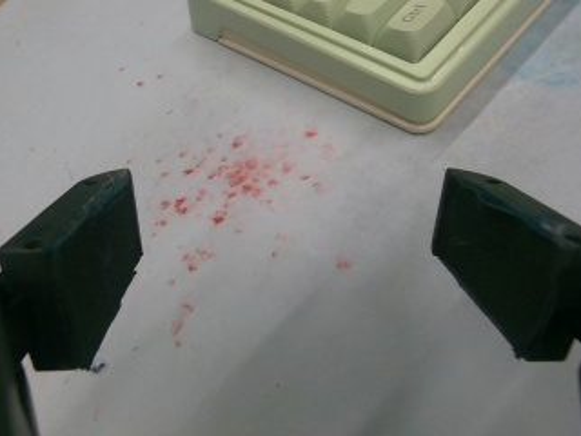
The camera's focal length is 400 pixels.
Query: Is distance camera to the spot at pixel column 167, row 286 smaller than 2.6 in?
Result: No
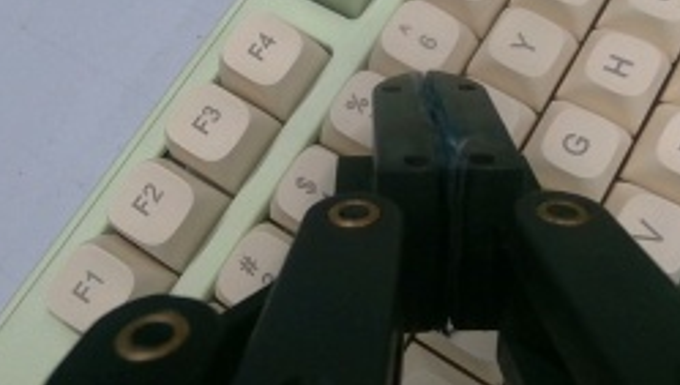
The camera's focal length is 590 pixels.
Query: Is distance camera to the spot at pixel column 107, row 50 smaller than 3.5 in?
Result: No
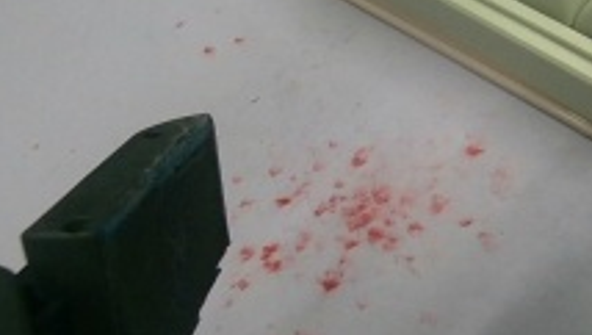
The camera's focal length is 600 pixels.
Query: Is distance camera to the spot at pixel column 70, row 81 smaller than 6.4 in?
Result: No
